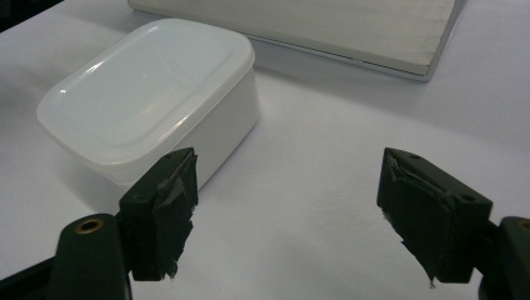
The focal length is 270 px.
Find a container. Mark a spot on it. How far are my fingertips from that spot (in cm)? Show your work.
Where the fingertips would meet: at (286, 165), depth: about 11.2 cm
Container: at (160, 96), depth: about 16.0 cm
Ahead = object depth - fingertip depth = 16.0 - 11.2 = 4.8 cm
Right of the fingertips: about -7.0 cm
Down from the fingertips: about -3.8 cm
Total distance = sqrt(ahead^2 + right^2 + down^2) = sqrt(4.8^2 + (-7.0)^2 + (-3.8)^2) = 9.3 cm
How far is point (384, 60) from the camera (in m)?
0.226
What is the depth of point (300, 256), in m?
0.158
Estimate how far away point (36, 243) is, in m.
0.188
